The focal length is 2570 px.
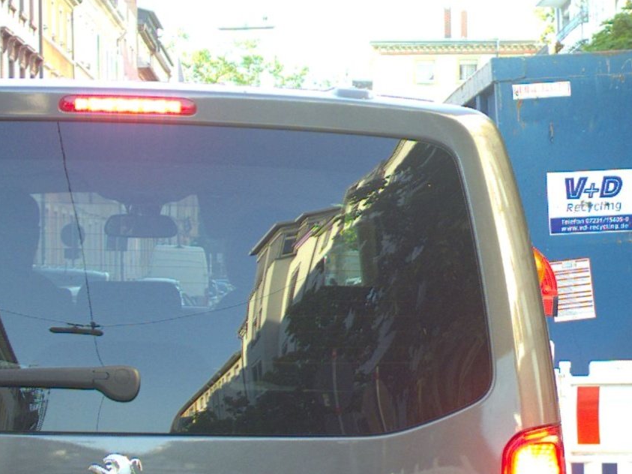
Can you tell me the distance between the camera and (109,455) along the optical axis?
15.9 ft

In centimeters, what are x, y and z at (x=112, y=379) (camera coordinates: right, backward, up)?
(-38, -486, -27)

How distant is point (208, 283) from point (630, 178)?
304 inches

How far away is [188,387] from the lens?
4.81 m

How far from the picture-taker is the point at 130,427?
483cm

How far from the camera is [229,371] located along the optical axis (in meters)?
4.83

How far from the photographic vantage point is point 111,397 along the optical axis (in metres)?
4.74

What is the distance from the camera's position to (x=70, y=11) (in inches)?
2903

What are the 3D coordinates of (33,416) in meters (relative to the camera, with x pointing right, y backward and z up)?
(-0.53, -4.84, -0.33)

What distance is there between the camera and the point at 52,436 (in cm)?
481

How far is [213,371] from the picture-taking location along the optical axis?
4.88 m

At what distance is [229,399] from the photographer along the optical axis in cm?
485

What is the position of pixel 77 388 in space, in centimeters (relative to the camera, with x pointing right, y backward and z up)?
(-45, -490, -29)
